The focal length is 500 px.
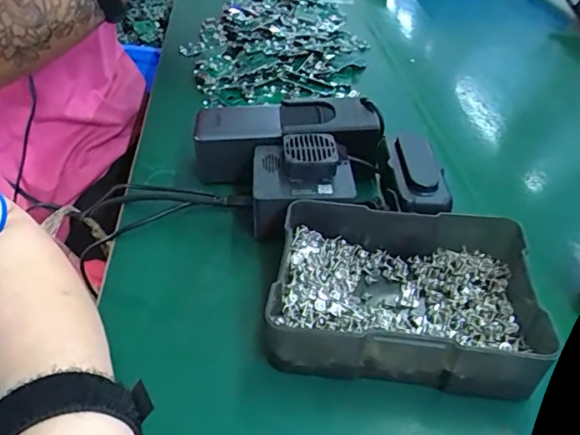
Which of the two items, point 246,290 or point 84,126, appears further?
point 84,126

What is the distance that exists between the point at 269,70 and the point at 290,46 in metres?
0.062

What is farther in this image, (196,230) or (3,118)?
(3,118)

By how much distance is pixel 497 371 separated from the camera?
27.4cm

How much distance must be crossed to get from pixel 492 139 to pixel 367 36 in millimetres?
530

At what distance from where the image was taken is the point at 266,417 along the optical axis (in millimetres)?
293

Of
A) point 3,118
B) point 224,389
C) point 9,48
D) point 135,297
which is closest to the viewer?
point 224,389

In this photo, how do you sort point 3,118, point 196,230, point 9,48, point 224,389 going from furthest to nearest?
point 3,118 → point 9,48 → point 196,230 → point 224,389

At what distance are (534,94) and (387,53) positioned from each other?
1.537ft

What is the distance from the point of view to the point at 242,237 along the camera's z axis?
1.303ft

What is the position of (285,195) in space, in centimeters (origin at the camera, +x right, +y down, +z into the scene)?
(-0.3, -1.6, 37.0)

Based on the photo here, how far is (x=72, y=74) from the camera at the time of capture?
61.8 cm

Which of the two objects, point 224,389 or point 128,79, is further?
point 128,79

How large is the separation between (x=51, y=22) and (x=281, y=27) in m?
0.302

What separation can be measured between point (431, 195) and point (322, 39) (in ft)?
1.158

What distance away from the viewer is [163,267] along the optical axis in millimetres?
372

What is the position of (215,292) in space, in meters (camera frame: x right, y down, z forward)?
(-0.053, 0.054, 0.354)

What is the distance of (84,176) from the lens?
25.07 inches

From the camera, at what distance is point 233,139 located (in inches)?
16.42

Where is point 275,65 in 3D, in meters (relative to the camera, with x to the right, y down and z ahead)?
(-0.017, -0.180, 0.589)

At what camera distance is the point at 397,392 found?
0.297 metres

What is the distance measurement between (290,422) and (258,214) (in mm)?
153

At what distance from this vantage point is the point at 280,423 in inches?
11.38
